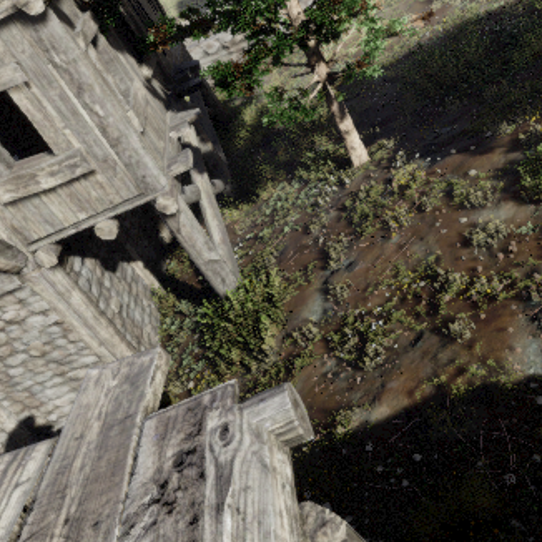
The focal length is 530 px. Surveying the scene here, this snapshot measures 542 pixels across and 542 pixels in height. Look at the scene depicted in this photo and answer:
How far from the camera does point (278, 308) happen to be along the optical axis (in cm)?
880

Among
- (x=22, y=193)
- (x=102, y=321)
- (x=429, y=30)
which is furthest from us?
(x=429, y=30)

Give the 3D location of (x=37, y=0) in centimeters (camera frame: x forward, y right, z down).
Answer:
(635, -259, -301)

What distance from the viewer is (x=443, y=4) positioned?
14661 millimetres

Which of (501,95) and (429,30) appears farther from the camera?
(429,30)

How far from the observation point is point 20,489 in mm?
2494

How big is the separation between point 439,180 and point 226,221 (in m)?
5.73

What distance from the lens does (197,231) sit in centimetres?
841

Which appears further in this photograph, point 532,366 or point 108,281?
point 108,281

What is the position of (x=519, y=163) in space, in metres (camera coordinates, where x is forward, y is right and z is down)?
(7.85, 3.75, -1.59)

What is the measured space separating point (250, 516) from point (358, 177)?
31.0 feet

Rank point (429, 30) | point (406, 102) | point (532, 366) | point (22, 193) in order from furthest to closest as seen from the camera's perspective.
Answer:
point (429, 30)
point (406, 102)
point (22, 193)
point (532, 366)

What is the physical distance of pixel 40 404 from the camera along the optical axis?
32.1ft

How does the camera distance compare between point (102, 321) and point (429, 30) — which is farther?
point (429, 30)

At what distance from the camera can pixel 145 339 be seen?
10.3m

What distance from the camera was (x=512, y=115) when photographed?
28.4ft

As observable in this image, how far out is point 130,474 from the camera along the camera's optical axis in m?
2.28

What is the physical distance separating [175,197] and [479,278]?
4.45 meters

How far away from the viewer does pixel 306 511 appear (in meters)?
2.82

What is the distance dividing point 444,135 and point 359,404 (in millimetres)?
5787

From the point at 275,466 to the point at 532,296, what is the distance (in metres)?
5.10

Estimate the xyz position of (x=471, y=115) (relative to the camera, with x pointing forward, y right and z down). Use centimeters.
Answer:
(986, 376, -287)

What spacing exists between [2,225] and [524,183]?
750 centimetres
